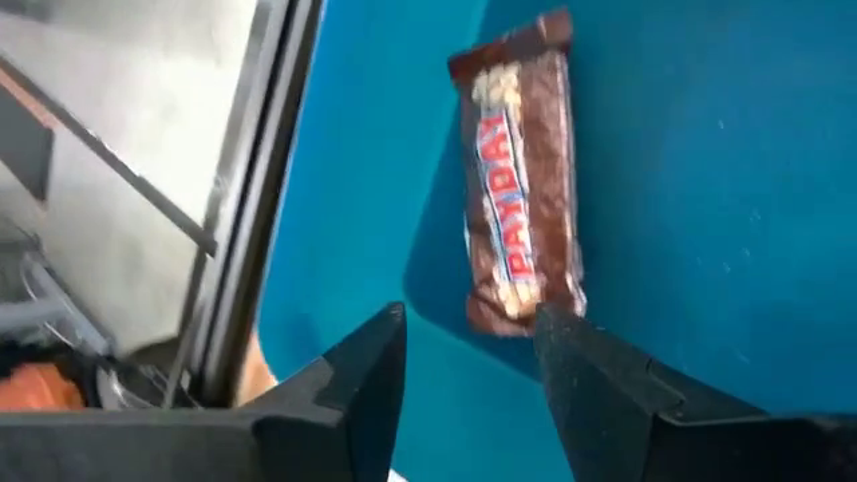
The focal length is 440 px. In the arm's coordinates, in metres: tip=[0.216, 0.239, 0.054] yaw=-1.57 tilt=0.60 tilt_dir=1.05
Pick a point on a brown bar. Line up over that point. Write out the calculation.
Brown bar: pixel (520, 174)
Where the gripper would land: (519, 297)
Gap right in the picture ≈ 0.000 m
Gap up in the picture ≈ 0.039 m
Picture right, in the arm's axes = (cos(yaw), sin(yaw)) = (cos(-1.57), sin(-1.57)) = (0.001, -1.000)
Picture up, in the arm's axes = (-sin(yaw), cos(yaw)) = (1.000, 0.001)
Move = gap right · picture right + gap up · picture up = 0.000 · (0.001, -1.000) + 0.039 · (1.000, 0.001) = (0.039, 0.000) m
New position = tip + move = (0.216, 0.239) + (0.039, 0.000) = (0.255, 0.239) m
Length of the move = √(0.039² + 0.000²) = 0.039 m
Lined up already (within 0.02 m)? 0.039 ≥ 0.02, so no
